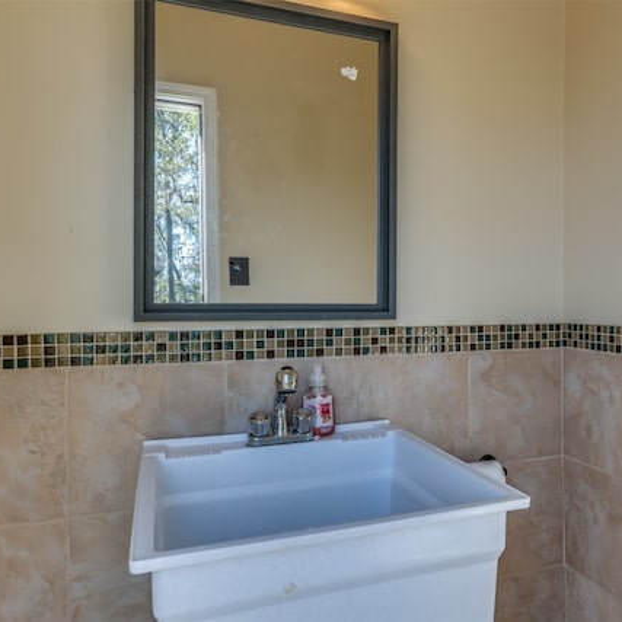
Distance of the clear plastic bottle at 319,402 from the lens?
65.5in

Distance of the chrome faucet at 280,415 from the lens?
63.0in

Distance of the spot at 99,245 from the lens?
61.3in

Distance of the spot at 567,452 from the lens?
79.9in

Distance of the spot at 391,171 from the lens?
71.1in

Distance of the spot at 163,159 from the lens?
62.6in

